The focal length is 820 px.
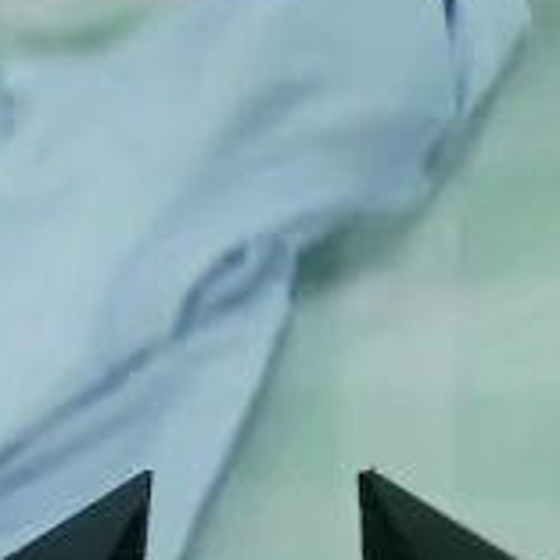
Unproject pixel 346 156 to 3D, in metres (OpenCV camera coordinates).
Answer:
(0.022, -0.041, 0.280)

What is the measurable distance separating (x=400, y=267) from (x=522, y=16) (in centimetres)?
8.3

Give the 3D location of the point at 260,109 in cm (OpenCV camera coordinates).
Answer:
(-0.7, -5.9, 28.9)

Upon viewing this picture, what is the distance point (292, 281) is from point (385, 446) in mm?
66

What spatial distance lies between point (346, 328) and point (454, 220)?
0.169 feet

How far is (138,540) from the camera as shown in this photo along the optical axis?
170 mm

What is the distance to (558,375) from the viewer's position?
0.832 feet

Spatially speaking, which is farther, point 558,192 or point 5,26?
point 5,26

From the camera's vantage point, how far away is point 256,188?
0.964 feet

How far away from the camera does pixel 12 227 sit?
1.112 ft

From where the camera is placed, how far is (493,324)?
0.262 m

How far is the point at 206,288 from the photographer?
302 mm

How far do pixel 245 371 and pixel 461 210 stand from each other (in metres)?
0.097

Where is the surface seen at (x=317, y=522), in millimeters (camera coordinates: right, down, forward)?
(14, 88, 293)

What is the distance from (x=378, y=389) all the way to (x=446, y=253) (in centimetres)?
5.2

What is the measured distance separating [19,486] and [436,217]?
0.657 feet

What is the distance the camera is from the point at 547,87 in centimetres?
25.2

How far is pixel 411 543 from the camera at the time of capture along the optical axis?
0.153 m

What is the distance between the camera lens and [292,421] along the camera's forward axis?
11.63 inches
